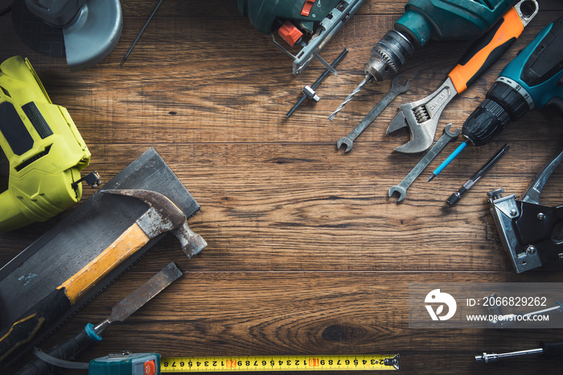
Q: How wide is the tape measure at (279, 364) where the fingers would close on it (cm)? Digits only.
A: 1.7
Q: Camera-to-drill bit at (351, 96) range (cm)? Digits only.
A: 59.9
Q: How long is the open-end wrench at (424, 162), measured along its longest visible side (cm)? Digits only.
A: 11.7
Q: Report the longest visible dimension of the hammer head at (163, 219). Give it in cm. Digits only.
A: 13.1
